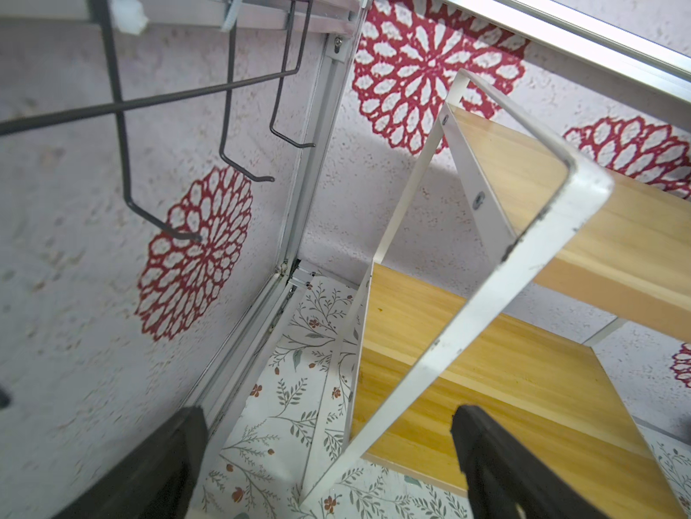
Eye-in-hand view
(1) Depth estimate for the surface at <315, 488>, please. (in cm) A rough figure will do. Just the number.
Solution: 25
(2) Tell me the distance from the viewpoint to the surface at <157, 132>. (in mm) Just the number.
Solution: 165
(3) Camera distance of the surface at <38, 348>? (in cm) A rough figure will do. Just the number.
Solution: 15
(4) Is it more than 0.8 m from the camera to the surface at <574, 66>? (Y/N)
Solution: N.
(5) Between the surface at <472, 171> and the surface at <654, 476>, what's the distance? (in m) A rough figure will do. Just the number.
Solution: 0.32
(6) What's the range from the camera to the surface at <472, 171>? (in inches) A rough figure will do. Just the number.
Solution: 6
